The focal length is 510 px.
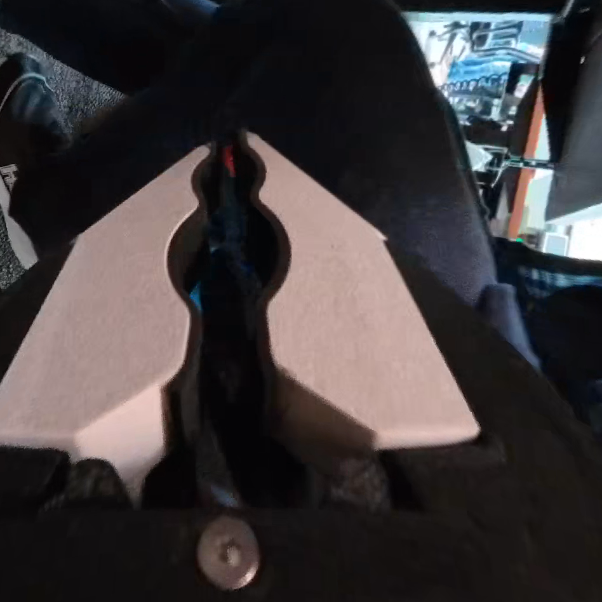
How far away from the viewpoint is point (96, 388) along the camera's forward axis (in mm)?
69

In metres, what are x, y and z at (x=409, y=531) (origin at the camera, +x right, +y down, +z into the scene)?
(0.010, 0.022, 0.058)

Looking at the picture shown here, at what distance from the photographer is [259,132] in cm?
26.8

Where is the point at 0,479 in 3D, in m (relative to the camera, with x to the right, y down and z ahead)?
(-0.035, 0.020, 0.060)

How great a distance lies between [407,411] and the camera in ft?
0.239

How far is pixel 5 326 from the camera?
7.5 centimetres

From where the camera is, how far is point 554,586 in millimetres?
60

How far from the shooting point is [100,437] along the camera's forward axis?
2.59 inches

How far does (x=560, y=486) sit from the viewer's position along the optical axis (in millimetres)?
68

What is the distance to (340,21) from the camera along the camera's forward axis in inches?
10.00

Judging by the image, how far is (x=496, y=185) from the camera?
2.149 meters
